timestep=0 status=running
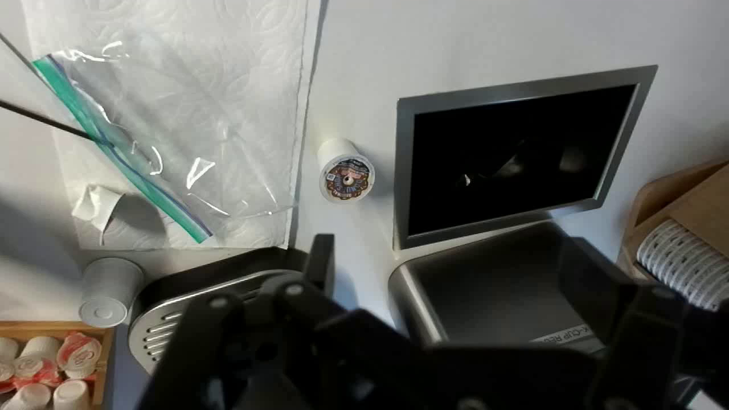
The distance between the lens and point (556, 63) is 40 centimeters.
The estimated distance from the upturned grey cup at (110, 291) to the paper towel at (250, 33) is 25 centimeters.
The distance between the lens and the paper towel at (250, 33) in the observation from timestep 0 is 31 centimeters.
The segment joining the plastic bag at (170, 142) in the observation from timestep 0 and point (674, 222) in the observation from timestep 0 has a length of 60 centimeters.
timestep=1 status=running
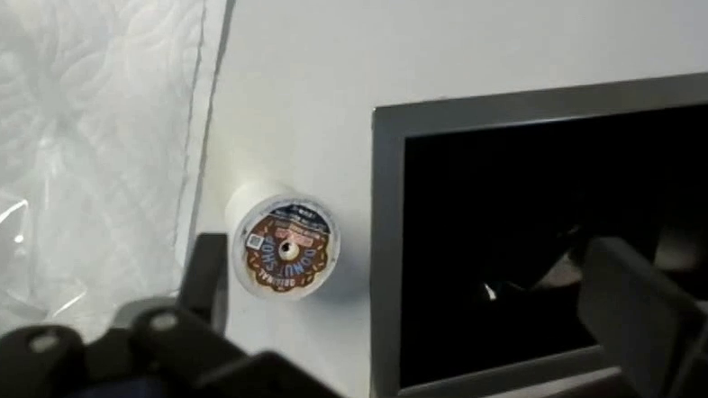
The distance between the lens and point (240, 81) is 30 centimeters.
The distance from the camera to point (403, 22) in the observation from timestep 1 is 32 centimeters.
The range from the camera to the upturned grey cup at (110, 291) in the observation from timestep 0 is 36 centimeters.
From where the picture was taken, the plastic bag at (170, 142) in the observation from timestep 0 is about 34 centimeters away.
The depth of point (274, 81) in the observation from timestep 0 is 33 centimeters.
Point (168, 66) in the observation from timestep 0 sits 31 centimeters from the camera.
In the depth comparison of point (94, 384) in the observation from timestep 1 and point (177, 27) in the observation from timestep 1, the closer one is point (94, 384) in the observation from timestep 1.
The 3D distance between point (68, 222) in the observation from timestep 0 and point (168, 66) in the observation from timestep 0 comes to 17 centimeters.
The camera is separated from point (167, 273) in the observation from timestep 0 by 42 centimeters.
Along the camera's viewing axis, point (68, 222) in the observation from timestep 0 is 36 centimeters out.
